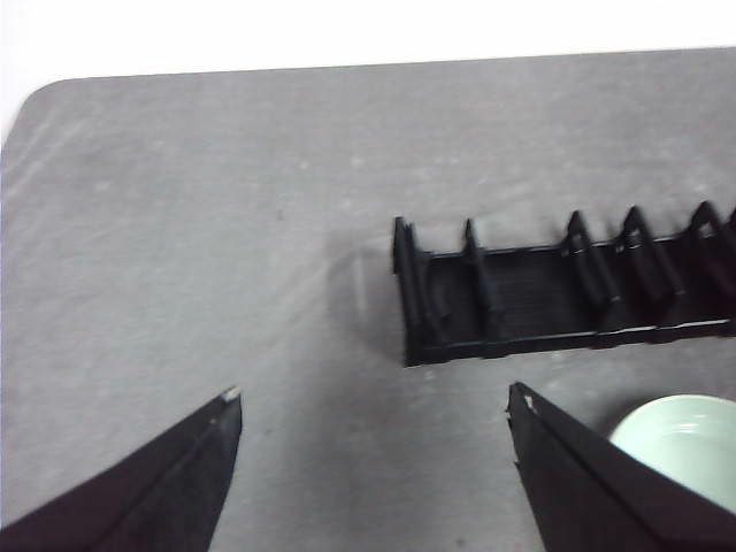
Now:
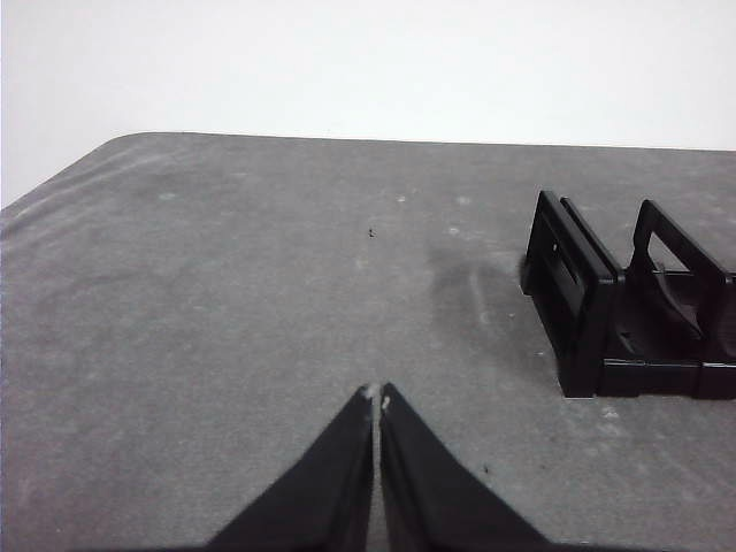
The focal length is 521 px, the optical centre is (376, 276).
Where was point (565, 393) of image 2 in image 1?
[405, 364]
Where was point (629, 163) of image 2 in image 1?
[506, 86]
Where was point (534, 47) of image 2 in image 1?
out of view
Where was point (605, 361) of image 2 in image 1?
[423, 348]
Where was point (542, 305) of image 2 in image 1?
[400, 289]
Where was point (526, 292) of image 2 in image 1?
[393, 273]
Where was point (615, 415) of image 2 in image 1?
[432, 377]
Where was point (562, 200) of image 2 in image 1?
[406, 227]
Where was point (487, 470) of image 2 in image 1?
[350, 428]
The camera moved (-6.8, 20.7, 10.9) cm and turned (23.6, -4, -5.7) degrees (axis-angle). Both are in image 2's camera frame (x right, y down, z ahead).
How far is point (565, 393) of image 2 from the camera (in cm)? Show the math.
Match in image 1: (405, 364)
Lens distortion: small
With the camera's turn undone = (405, 364) rotated by (-23.6, 4, 5.7) degrees = (428, 623)
Shift in y = 623 - 393 = 230 px
Pixels from centre = 623 - 276 = 347 px
Depth = (focal length * move down - pixels from centre * move ahead) / shift = (521 * 20.7 - 347 * 10.9) / 230 = (10784.7 - 3782.3) / 230 = 7002.4 / 230 = 30.4 cm
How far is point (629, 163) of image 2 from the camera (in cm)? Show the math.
Match in image 1: (506, 86)
Lens distortion: small
With the camera's turn undone = (506, 86) rotated by (-23.6, 4, 5.7) degrees = (545, 322)
Shift in y = 322 - 163 = 159 px
Pixels from centre = 322 - 276 = 46 px
Depth = (focal length * move down - pixels from centre * move ahead) / shift = (521 * 20.7 - 46 * 10.9) / 159 = (10784.7 - 501.4) / 159 = 10283.3 / 159 = 64.7 cm
